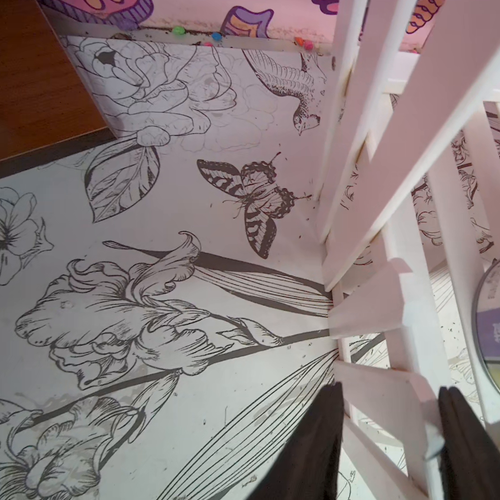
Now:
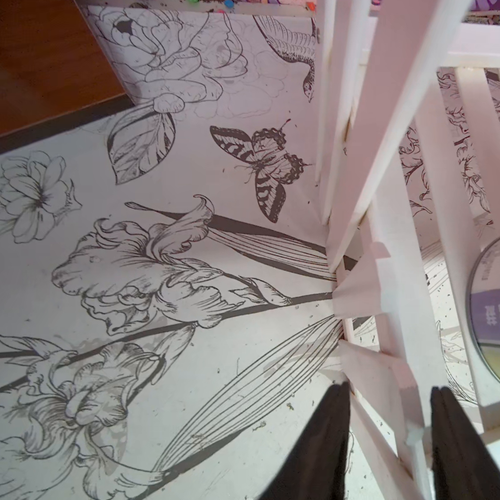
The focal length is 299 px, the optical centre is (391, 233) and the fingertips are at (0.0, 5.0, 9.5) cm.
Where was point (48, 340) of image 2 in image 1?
[8, 400]
